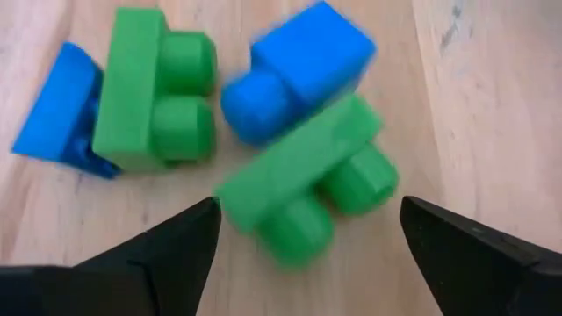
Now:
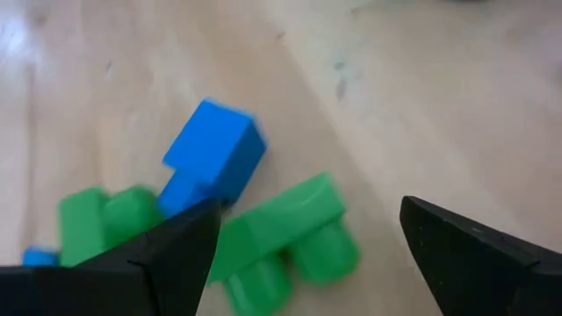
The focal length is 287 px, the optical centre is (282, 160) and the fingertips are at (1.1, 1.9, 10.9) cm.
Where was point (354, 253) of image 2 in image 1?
[393, 173]
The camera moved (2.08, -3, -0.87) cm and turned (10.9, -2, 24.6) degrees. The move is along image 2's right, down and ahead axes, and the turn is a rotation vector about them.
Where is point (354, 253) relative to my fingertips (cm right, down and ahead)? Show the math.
Match in image 1: (393, 173)
Lens distortion: small
Corrected for the turn = (393, 173) rotated by (-10.9, 2, -24.6) degrees = (413, 176)
Disparity in y = 176 − 253 = -77 px
Pixels from centre = 176 − 160 = 16 px
Depth = (focal length × move down − pixels from centre × move ahead) ÷ disparity = (287 × (-3) − 16 × (-0.87)) ÷ (-77) = (-861 − (-13.92)) ÷ (-77) = -847.08 ÷ (-77) = 11.0 cm
Right of the camera = (x − centre x) × depth ÷ focal length = (354 − 282) × 11.0 ÷ 287 = 2.8 cm
Down from the camera = (y − centre y) × depth ÷ focal length = (253 − 160) × 11.0 ÷ 287 = 3.6 cm
Offset = (right, down, depth) − fingertips = (2.8, 3.6, 11.0) − (1.1, 1.9, 10.9) = (1.7, 1.7, 0.1) cm
Between the fingers? maybe
